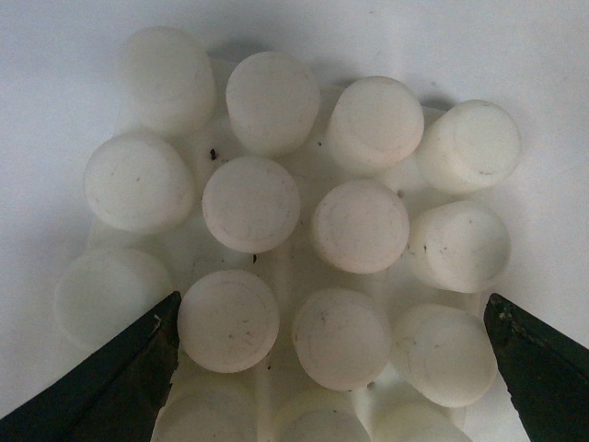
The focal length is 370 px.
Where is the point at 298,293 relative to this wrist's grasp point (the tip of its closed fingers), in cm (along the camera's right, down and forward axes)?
(-0.7, -0.2, 1.1)

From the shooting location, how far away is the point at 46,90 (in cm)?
12.3

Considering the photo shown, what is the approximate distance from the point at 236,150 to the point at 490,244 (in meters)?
0.079

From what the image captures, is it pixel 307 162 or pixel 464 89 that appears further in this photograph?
pixel 464 89

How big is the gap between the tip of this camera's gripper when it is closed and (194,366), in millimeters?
39

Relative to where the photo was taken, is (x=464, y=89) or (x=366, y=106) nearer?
(x=366, y=106)

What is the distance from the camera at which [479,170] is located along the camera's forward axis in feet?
0.342

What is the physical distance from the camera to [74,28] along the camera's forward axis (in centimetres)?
12.7

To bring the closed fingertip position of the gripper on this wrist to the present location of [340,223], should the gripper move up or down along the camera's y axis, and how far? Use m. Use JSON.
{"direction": "up", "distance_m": 0.023}

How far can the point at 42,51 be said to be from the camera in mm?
125

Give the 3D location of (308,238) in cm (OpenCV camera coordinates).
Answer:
(0.4, 0.4, 11.3)

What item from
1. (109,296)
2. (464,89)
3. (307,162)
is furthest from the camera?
(464,89)

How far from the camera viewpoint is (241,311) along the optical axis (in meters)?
0.092

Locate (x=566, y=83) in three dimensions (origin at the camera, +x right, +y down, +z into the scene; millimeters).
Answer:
(109, -57, 145)

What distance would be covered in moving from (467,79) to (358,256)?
92mm

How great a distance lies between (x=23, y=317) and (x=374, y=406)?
4.44 inches

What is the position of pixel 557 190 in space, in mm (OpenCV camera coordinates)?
(100, -14, 139)

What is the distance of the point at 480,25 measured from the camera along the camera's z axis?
0.144 metres

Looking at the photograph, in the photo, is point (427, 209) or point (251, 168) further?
point (427, 209)

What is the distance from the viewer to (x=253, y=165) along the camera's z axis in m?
0.097

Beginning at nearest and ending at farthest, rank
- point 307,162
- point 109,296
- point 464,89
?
1. point 109,296
2. point 307,162
3. point 464,89

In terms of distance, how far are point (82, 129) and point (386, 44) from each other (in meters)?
0.114

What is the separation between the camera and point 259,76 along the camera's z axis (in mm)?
100

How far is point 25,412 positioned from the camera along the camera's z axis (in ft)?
0.199

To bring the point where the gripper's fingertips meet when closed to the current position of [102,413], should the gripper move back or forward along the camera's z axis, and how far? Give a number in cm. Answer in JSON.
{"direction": "back", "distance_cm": 3.4}

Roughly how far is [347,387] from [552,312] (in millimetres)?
91

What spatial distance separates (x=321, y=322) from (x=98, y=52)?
0.119 metres
